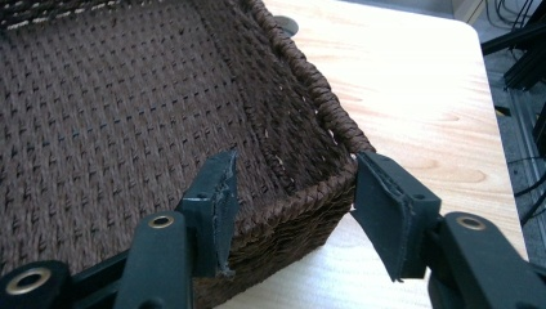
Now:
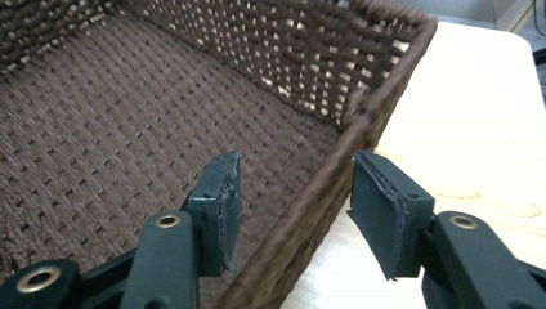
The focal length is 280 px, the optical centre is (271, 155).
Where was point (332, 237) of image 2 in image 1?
hidden
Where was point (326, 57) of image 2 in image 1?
moved
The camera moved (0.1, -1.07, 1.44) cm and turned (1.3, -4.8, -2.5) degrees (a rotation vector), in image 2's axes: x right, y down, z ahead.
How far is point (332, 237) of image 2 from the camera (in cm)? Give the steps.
Same point in image 1: hidden, so can't triangulate
Depth ≈ 20.8 cm
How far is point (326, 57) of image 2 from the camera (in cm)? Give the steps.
Same point in image 1: it moved, so can't triangulate
Depth ≈ 21.7 cm
